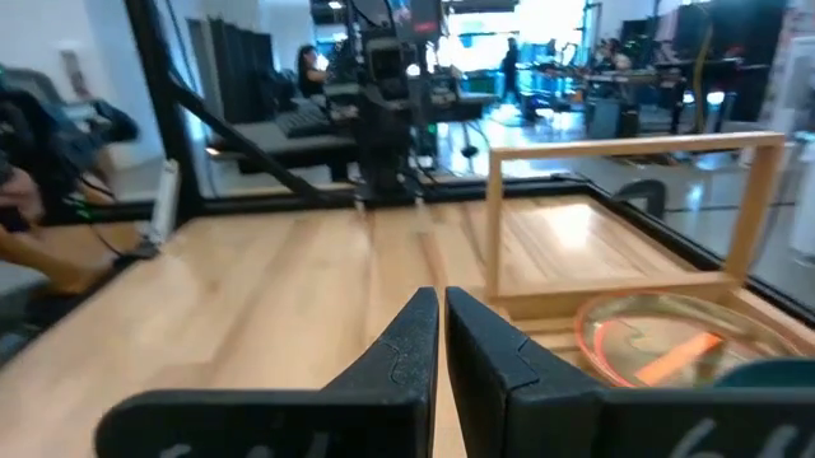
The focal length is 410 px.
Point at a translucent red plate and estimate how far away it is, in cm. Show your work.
Position in the image: (664, 341)
Edges: (577, 338), (789, 343)
Apparent span = sqrt((789 - 577)^2 + (343 - 338)^2) = 212 px
True span: about 17.1 cm
Depth = focal length * true span / apparent span = 410 * 17.1 / 212 = 33.1 cm
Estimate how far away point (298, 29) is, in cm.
413.7
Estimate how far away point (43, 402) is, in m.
0.328
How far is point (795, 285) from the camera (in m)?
2.036
